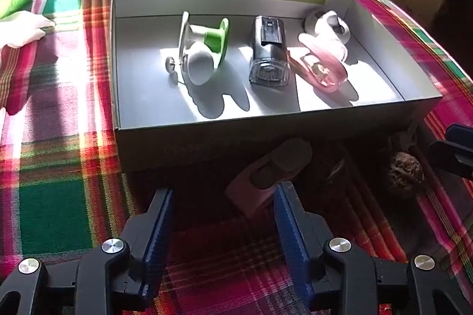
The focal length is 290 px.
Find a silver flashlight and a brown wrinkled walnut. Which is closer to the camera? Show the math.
Silver flashlight: at (268, 57), depth ≈ 18.8 cm
Brown wrinkled walnut: at (404, 175), depth ≈ 14.7 cm
Compare the depths: 14.7 < 18.8
Answer: brown wrinkled walnut
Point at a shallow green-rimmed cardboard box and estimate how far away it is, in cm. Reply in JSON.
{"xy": [225, 137], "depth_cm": 13.5}
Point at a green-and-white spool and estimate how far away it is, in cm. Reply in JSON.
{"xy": [204, 38], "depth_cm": 18.4}
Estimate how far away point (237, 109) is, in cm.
18.0
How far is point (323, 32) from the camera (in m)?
0.24
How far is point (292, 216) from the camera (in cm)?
9.3
